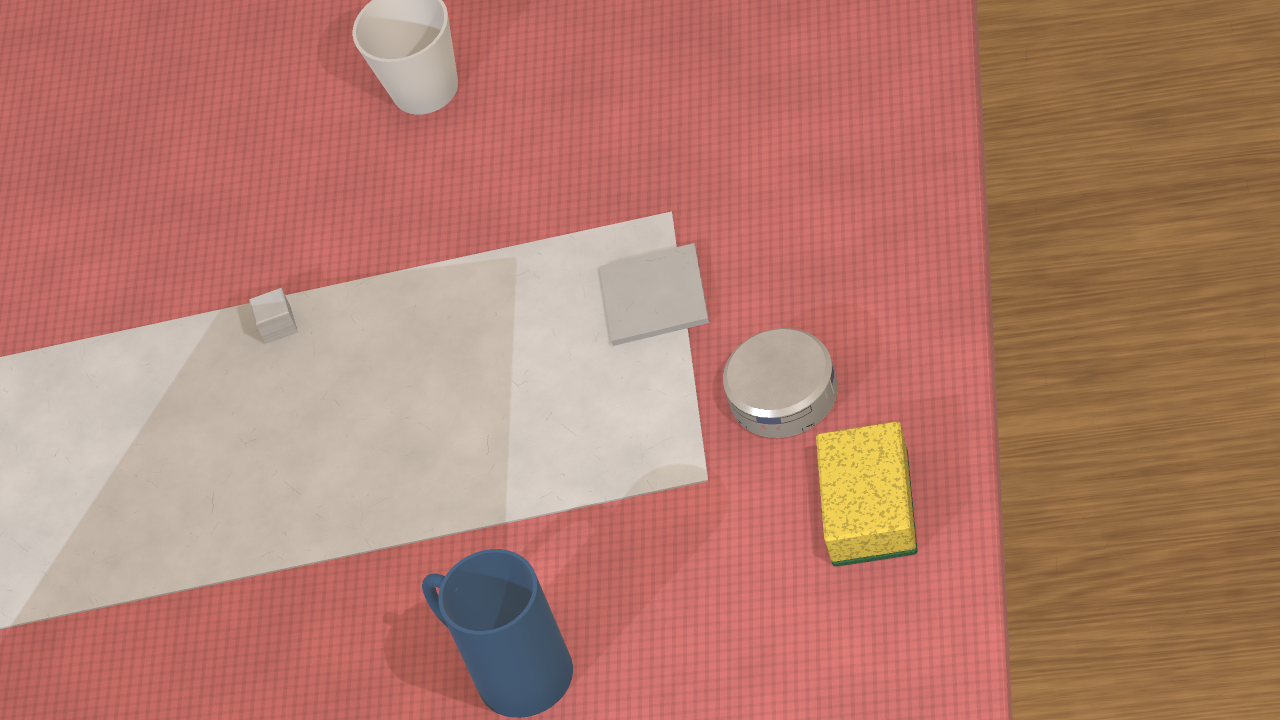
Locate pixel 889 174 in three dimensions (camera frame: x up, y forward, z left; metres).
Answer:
(0.149, 3.154, -0.200)

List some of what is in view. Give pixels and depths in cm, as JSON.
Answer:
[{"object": "can", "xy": [780, 382], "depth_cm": 300.8}, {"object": "sponge", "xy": [866, 494], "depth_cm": 292.5}]

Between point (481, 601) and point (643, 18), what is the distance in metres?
0.63

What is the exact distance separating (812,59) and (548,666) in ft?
2.06

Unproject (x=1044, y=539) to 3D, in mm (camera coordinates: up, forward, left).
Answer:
(-166, 3640, -374)

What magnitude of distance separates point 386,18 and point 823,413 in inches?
21.87

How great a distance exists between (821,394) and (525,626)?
31.9 centimetres

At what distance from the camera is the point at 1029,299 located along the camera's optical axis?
3.81m

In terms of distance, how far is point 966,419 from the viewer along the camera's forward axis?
9.820ft

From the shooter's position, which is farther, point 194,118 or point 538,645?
point 194,118

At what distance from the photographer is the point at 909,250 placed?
310.3 centimetres

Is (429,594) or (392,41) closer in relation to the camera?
(429,594)

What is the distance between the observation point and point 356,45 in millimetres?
3252

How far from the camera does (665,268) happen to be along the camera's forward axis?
10.284 ft

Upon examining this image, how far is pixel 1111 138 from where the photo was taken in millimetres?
3908

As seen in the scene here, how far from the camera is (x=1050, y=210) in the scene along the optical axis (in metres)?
3.87

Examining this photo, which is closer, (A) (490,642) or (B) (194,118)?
(A) (490,642)

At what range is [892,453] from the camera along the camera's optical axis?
2942 mm
